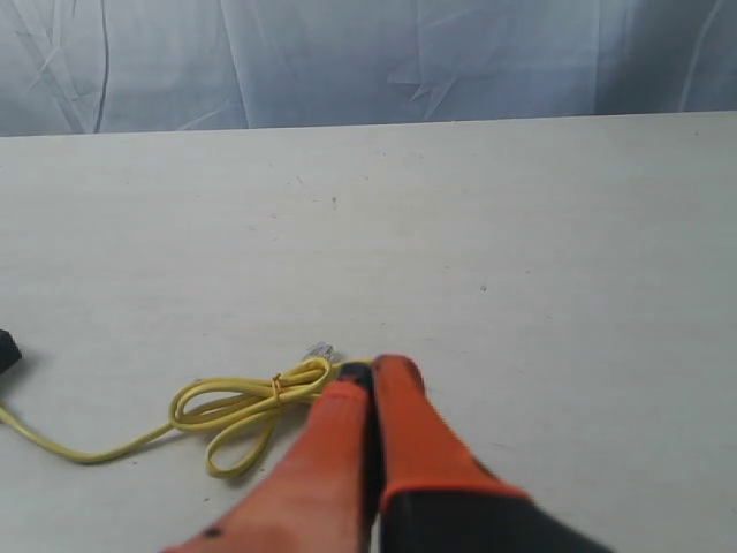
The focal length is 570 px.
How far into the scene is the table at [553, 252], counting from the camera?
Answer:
approx. 17.3 in
